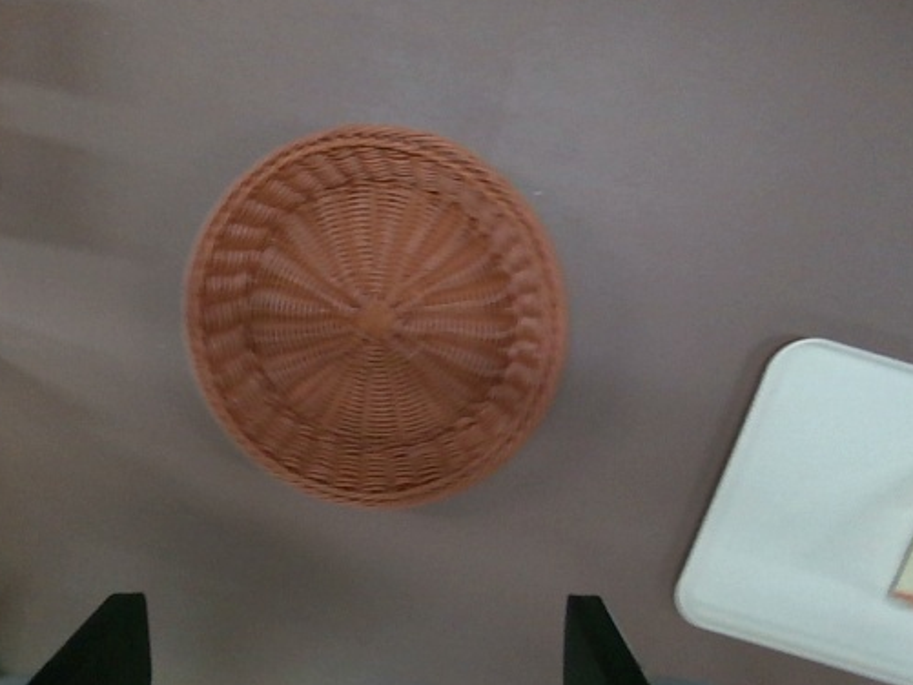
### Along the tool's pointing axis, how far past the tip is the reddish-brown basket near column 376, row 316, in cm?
42.6 cm.

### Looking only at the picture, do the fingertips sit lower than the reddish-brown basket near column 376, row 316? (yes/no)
Yes.

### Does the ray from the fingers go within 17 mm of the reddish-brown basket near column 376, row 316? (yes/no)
No.

